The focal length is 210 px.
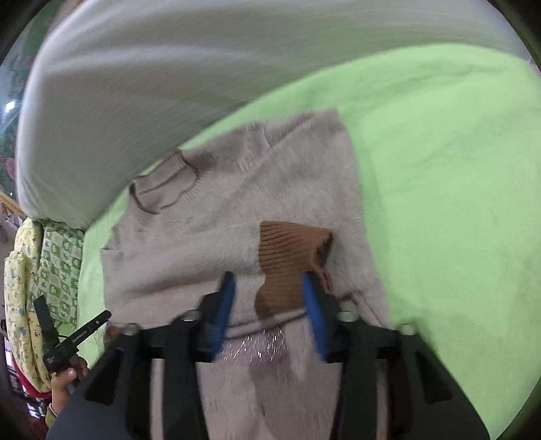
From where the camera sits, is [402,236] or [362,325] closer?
[362,325]

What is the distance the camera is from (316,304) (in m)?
0.088

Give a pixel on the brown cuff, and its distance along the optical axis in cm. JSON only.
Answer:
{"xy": [291, 261], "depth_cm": 15.0}

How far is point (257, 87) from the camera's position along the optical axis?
239 millimetres

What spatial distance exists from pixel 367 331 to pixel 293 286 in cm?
8.2

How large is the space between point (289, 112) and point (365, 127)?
0.092 metres

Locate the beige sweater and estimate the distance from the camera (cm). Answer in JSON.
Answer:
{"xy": [210, 237], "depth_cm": 20.3}

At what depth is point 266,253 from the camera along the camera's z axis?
6.48 inches

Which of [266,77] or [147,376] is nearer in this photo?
[147,376]

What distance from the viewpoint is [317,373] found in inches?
4.56

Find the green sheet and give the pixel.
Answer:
[456, 203]

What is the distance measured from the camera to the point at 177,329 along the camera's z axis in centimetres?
6.8

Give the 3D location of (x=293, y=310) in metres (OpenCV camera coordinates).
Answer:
(0.019, 0.062, 0.143)

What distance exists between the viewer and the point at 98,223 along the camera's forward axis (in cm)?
41.0

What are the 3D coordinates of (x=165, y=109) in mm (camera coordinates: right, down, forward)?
(-150, -169, 245)

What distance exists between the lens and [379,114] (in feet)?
0.566

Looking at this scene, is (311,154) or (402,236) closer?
(402,236)

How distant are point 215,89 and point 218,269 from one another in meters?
0.232

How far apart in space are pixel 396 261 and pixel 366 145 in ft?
0.360

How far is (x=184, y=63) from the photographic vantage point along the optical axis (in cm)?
18.9
